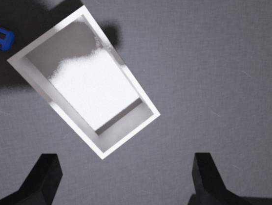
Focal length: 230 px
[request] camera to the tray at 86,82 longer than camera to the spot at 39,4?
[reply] Yes
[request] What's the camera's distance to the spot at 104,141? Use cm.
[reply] About 26.7 centimetres
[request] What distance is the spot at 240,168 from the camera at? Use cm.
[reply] About 38.1 centimetres
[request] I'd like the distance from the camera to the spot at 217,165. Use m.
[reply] About 0.364 metres
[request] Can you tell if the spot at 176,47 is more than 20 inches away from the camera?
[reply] No
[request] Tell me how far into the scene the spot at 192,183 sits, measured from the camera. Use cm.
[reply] About 36.1 centimetres
